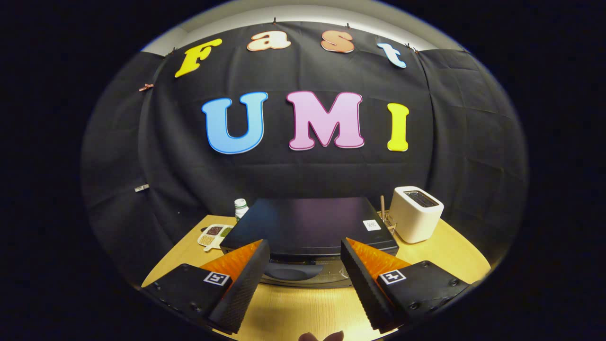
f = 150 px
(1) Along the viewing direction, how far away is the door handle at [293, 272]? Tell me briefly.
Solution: Looks like 19.5 centimetres.
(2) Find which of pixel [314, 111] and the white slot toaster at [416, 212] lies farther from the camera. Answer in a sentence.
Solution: That would be pixel [314, 111].
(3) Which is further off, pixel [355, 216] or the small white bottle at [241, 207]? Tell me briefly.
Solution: Probably the small white bottle at [241, 207].
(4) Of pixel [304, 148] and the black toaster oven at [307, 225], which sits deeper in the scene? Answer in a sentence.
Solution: Pixel [304, 148] is deeper.
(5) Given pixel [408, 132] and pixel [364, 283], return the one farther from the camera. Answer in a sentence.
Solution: The more distant is pixel [408, 132].
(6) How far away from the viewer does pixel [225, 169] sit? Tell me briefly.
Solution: Roughly 69.0 centimetres from the viewpoint.
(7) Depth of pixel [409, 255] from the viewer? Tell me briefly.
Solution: 35.1 centimetres or so.
